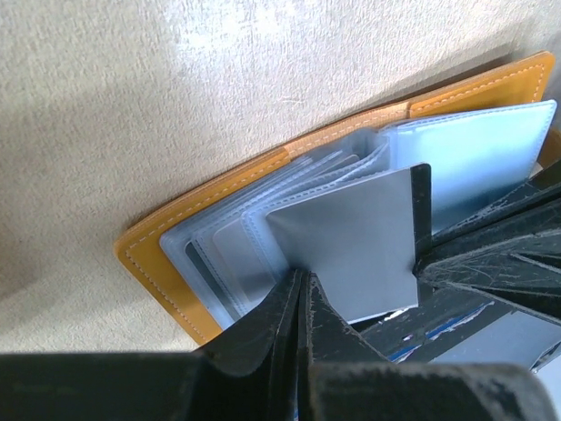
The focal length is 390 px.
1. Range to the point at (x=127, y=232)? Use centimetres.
The camera is 11.6 centimetres from the point at (x=127, y=232).
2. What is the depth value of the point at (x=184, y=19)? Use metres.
Around 0.089 metres.
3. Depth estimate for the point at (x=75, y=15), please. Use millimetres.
That's 81 millimetres.
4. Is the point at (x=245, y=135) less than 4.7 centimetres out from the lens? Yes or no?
no
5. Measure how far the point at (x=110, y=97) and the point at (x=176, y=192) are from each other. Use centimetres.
~3.3 centimetres
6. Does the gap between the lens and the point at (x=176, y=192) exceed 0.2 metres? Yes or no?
no
